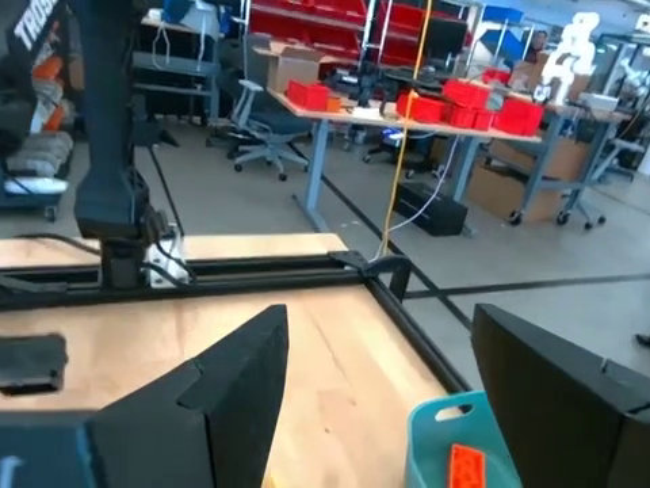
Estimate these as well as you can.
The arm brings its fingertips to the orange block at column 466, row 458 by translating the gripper 113 millimetres right, 282 millimetres down and 223 millimetres forward.
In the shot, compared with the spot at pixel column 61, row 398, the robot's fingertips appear higher.
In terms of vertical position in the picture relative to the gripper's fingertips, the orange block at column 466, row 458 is further down.
